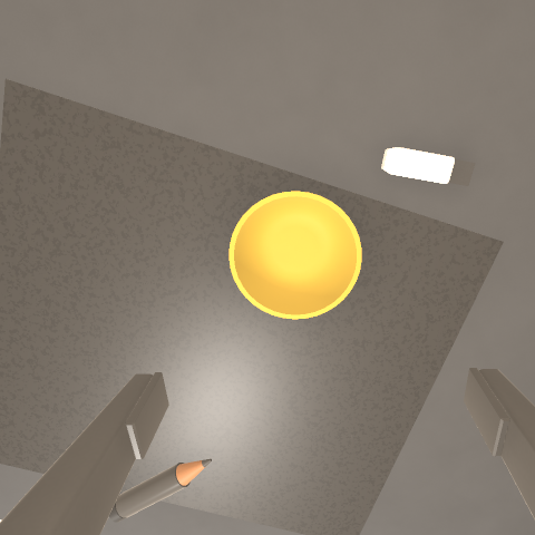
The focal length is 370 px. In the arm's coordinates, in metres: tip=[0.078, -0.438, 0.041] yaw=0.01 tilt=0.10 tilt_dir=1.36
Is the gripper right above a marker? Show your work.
Marker: pixel (156, 488)
Spot straight below the gripper: (306, 258)
Error right in the picture ~ -0.121 m
Error up in the picture ~ -0.178 m
Picture right, in the arm's axes = (cos(yaw), sin(yaw)) = (cos(0.01), sin(0.01)) = (1.000, 0.010)
Picture up, in the arm's axes = (-sin(yaw), cos(yaw)) = (-0.010, 1.000)
Move = error right * picture right + error up * picture up = -0.121 * (1.000, 0.010) + (-0.178) * (-0.010, 1.000) = (-0.119, -0.179) m
New position = tip + move = (0.078, -0.438) + (-0.119, -0.179) = (-0.041, -0.617) m
Distance to move = sqrt((-0.119)**2 + (-0.179)**2) = 0.215 m
Lined up (within 0.02 m)? 0.215 >= 0.02, so no
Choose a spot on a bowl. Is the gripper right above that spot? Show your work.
Bowl: pixel (295, 254)
Spot straight below the gripper: (306, 258)
Error right in the picture ~ -0.007 m
Error up in the picture ~ 0.002 m
Picture right, in the arm's axes = (cos(yaw), sin(yaw)) = (cos(0.01), sin(0.01)) = (1.000, 0.010)
Picture up, in the arm's axes = (-sin(yaw), cos(yaw)) = (-0.010, 1.000)
Move = error right * picture right + error up * picture up = -0.007 * (1.000, 0.010) + 0.002 * (-0.010, 1.000) = (-0.007, 0.002) m
New position = tip + move = (0.078, -0.438) + (-0.007, 0.002) = (0.071, -0.436) m
Distance to move = sqrt((-0.007)**2 + 0.002**2) = 0.007 m
Lined up (within 0.02 m)? 0.007 < 0.02, so yes
